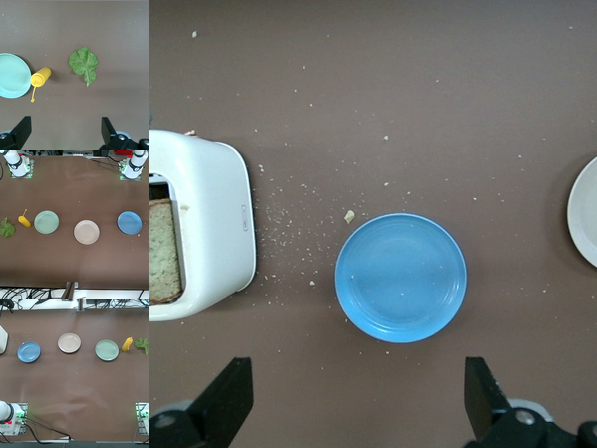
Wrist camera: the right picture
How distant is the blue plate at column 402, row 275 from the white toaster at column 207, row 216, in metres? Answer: 0.287 m
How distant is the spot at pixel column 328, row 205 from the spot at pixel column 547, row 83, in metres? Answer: 0.375 m
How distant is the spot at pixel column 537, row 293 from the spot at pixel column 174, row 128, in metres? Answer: 0.620 m
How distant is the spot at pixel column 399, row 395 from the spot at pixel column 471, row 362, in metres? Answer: 0.496 m
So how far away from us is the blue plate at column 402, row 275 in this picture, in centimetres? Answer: 55.8 cm
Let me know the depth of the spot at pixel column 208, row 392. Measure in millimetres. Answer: 121 mm
